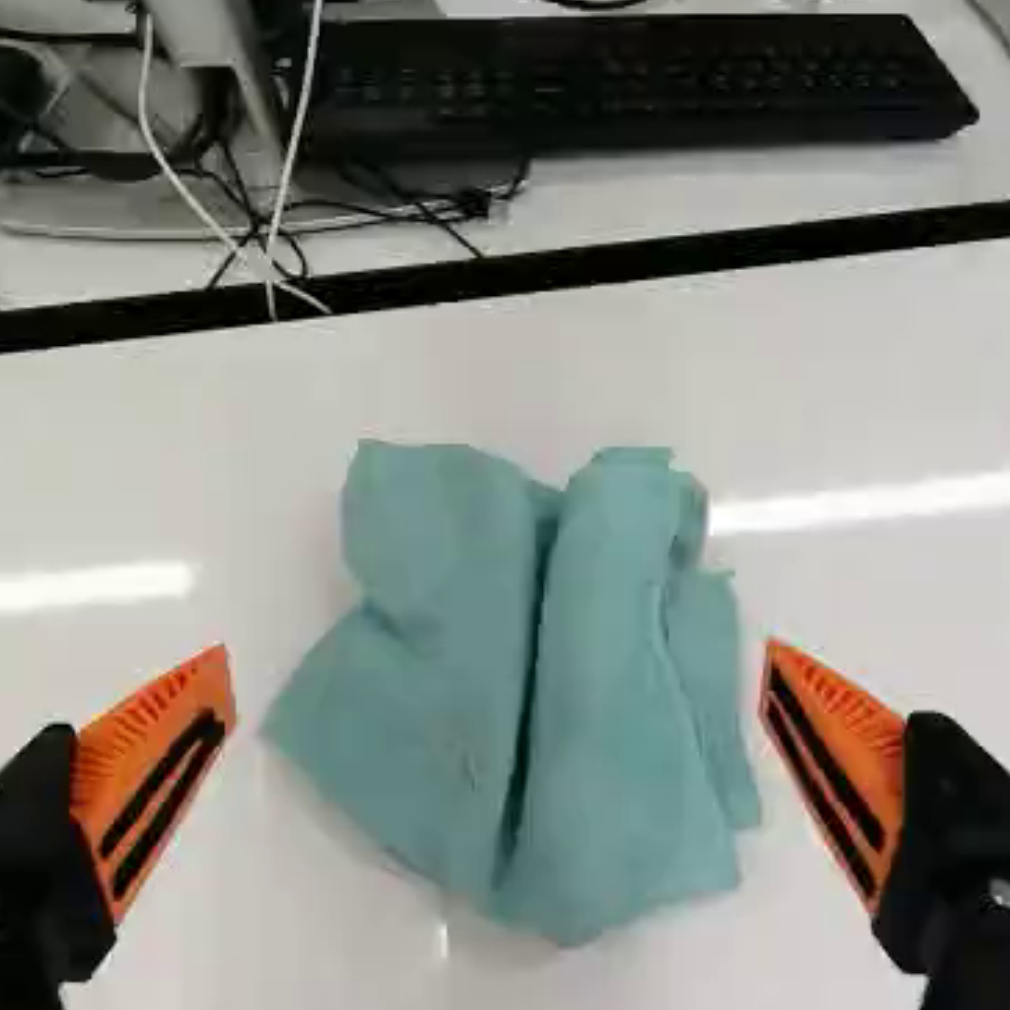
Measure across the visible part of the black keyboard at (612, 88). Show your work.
Physical size ≈ 41.7 cm
Edges: (316, 95), (957, 82)
Apparent size = √((957 - 316)² + (95 - 82)²) = 641 px
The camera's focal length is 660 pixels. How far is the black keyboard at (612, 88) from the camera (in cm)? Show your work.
Distance from the camera = focal length × physical size / apparent size = 660 × 41.7 / 641 = 42.9 cm
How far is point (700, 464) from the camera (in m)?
0.356
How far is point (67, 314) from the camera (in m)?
0.388
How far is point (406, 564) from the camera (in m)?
0.298
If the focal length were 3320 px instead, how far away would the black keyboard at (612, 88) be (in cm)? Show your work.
Distance from the camera = focal length × physical size / apparent size = 3320 × 41.7 / 641 = 216.0 cm
